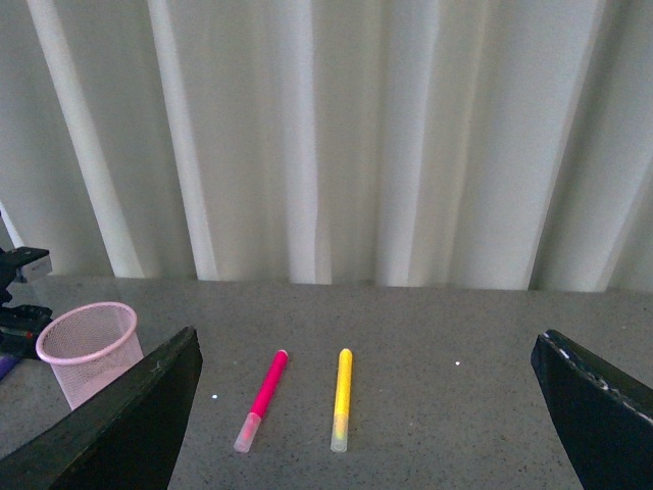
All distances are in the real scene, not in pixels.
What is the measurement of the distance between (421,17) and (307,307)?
0.405 meters

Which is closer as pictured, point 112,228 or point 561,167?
point 561,167

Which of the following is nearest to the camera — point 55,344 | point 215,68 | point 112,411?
point 112,411

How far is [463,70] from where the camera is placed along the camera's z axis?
51.7cm

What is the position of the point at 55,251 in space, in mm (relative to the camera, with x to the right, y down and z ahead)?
(-458, 3, 680)

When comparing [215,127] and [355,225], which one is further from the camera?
[355,225]

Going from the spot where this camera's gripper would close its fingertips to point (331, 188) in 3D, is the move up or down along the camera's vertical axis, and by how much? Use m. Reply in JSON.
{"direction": "up", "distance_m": 0.112}

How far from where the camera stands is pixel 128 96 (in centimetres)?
55.4

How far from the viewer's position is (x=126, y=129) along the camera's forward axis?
0.569 meters

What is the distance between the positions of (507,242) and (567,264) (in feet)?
0.397

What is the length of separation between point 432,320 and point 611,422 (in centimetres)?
50.9

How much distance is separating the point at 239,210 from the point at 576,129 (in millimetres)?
493

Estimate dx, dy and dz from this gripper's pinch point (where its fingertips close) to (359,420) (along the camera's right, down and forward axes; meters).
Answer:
(0.026, 0.156, 0.325)

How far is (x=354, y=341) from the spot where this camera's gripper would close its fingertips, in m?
0.444

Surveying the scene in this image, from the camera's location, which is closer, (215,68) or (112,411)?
(112,411)

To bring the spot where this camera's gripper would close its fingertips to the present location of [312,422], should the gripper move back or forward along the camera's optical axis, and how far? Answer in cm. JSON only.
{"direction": "forward", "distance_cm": 32.2}

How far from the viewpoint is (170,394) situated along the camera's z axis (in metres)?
0.084

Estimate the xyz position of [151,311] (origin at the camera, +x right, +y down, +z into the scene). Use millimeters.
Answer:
(-258, 91, 594)

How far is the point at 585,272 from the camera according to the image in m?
0.627

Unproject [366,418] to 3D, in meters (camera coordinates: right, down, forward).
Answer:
(0.042, 0.177, 0.426)

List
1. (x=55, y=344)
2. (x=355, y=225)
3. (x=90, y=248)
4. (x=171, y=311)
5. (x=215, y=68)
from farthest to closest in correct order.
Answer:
(x=90, y=248) > (x=355, y=225) > (x=171, y=311) > (x=215, y=68) > (x=55, y=344)

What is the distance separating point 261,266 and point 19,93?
16.85 inches

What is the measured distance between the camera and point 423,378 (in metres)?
0.474

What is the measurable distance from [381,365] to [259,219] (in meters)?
0.305

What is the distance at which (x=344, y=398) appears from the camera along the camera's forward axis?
439mm

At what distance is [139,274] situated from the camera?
0.669 metres

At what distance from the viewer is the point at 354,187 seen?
2.023 ft
